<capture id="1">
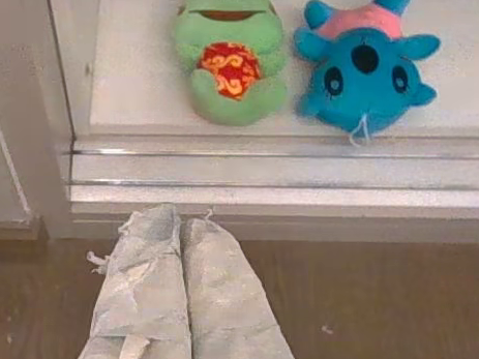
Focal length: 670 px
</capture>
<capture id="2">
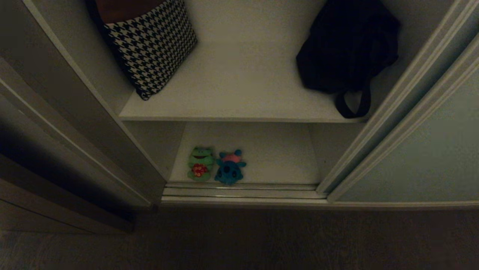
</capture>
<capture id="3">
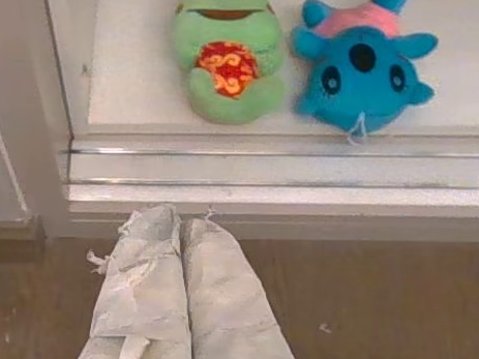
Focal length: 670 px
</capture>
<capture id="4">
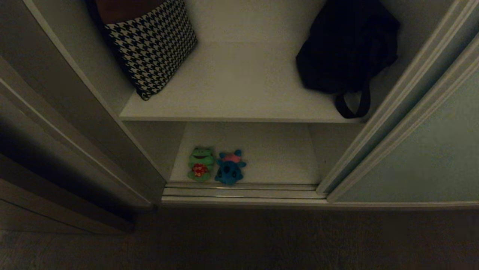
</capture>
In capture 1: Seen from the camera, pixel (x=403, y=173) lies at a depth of 82 cm.
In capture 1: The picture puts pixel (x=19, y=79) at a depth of 55 cm.
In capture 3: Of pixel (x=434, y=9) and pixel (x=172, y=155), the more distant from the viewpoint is pixel (x=434, y=9).
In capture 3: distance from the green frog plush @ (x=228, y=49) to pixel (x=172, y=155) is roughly 13 cm
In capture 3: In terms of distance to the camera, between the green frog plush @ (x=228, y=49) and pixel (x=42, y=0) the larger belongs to the green frog plush @ (x=228, y=49).
